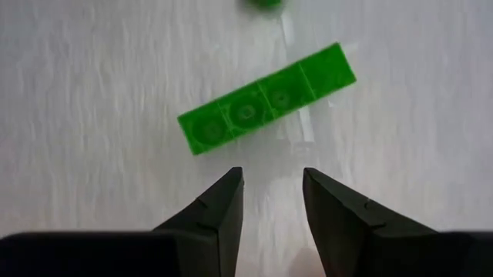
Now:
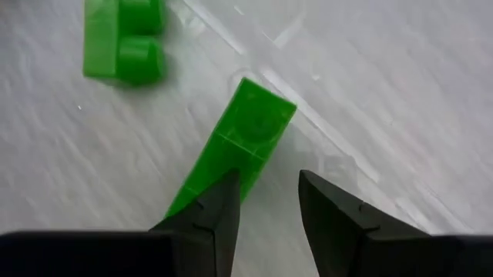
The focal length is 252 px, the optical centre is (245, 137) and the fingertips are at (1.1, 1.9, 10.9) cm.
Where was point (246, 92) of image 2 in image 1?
[326, 57]
